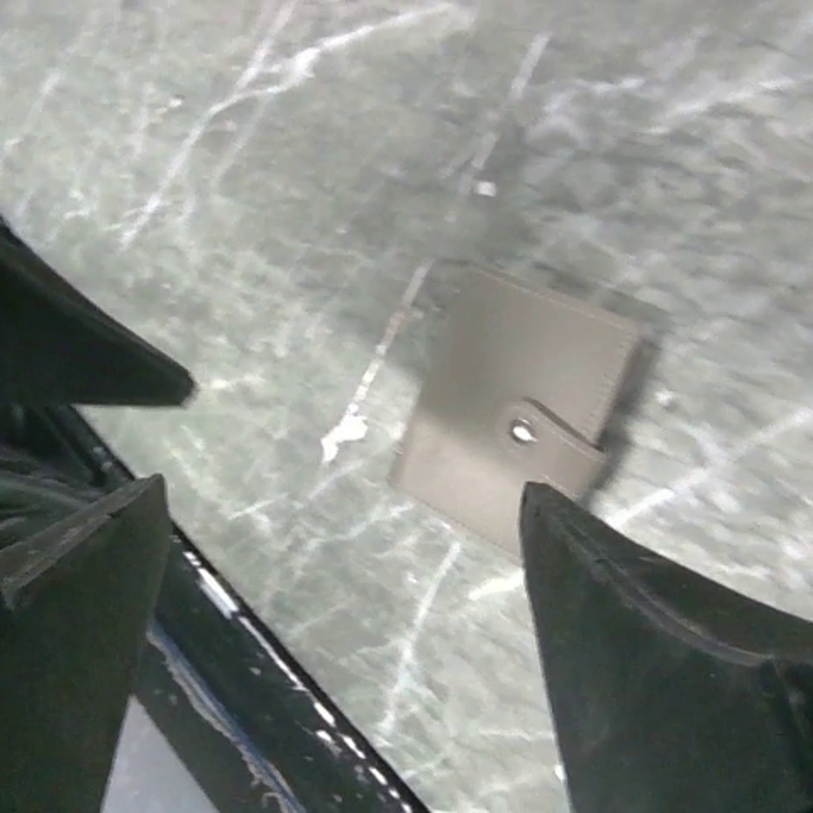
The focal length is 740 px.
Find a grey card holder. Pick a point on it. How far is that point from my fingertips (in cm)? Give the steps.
Where the fingertips would meet: pixel (340, 495), depth ≈ 14.9 cm
Grey card holder: pixel (532, 348), depth ≈ 27.7 cm
Ahead = object depth − fingertip depth = 27.7 − 14.9 = 12.8 cm
Right of the fingertips ≈ 6.7 cm
Down from the fingertips ≈ -3.9 cm
Straight-line distance = √(ahead² + right² + down²) = √(12.8² + 6.7² + (-3.9)²) = 15.0 cm
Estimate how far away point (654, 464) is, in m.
0.272
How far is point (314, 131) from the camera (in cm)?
35.3
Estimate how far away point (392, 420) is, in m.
0.341
